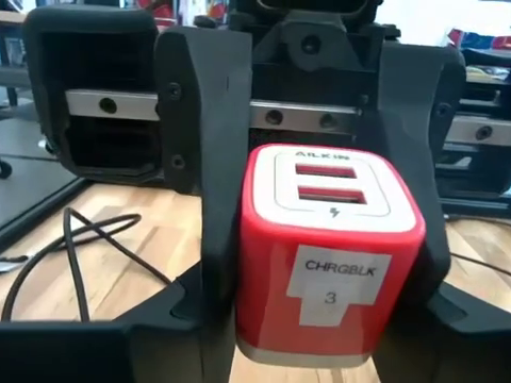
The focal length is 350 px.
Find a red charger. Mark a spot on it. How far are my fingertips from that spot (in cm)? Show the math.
Where the fingertips would meet: at (299, 255), depth: about 11.0 cm
Red charger: at (334, 227), depth: about 5.5 cm
Ahead = object depth - fingertip depth = 5.5 - 11.0 = -5.5 cm
Right of the fingertips: about 0.0 cm
Down from the fingertips: about -1.4 cm
Total distance = sqrt(ahead^2 + right^2 + down^2) = sqrt((-5.5)^2 + 0.0^2 + (-1.4)^2) = 5.7 cm
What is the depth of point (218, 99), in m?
0.092
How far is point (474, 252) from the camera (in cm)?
46.9
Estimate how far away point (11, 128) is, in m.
2.895
